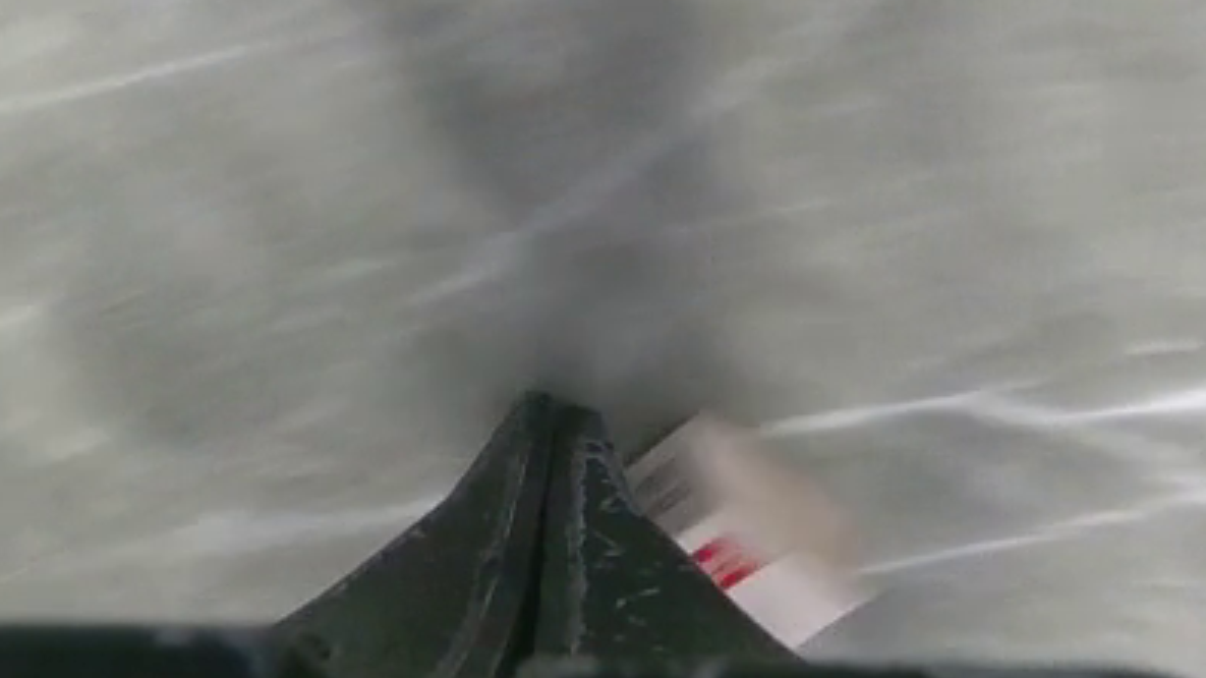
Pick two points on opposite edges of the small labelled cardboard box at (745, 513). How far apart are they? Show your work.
Actual size ≈ 3.1 cm
Opposite edges: (670, 438), (845, 613)
Apparent size = √((845 - 670)² + (613 - 438)²) = 247 px
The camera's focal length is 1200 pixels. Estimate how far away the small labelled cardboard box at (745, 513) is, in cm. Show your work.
Distance = focal length × actual size / apparent size = 1200 × 3.1 / 247 = 15.1 cm
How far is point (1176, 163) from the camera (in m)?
0.140
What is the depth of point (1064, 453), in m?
0.164
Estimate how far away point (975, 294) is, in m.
0.147
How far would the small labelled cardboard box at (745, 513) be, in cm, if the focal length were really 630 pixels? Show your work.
Distance = focal length × actual size / apparent size = 630 × 3.1 / 247 = 7.9 cm
